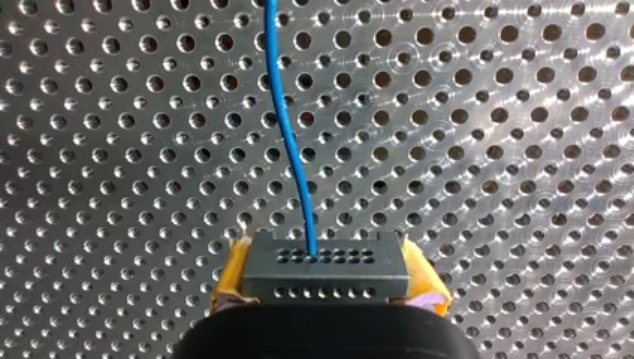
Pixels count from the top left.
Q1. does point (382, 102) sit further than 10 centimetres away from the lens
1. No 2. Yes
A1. 2.

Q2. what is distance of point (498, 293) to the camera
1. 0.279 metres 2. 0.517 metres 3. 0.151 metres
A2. 1.

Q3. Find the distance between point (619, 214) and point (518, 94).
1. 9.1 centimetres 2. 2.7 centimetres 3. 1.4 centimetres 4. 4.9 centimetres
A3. 1.

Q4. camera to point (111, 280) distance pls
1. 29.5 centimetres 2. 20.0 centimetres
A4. 1.

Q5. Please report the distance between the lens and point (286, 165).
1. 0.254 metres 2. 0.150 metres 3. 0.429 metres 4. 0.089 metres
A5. 1.

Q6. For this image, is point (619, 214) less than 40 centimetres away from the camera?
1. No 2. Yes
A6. 2.

